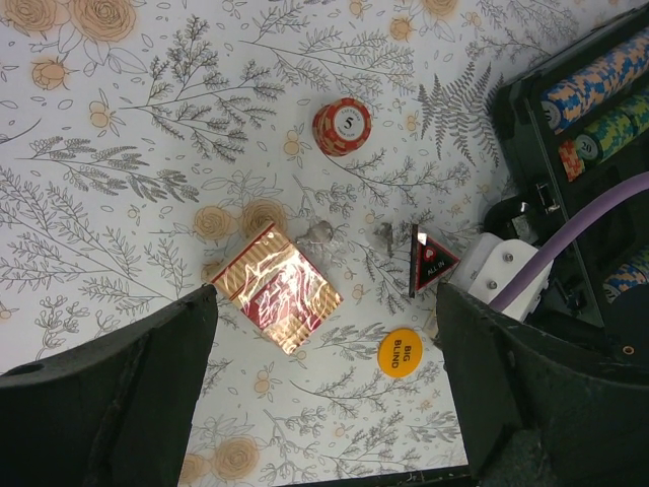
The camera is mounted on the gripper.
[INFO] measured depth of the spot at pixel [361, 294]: 36.4 centimetres
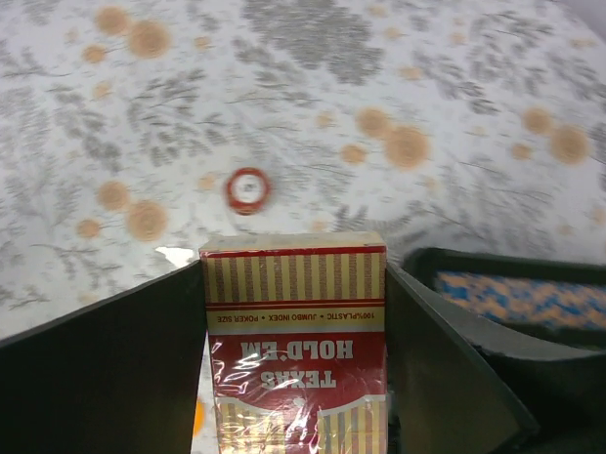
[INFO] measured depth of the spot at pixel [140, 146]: 36.9 centimetres
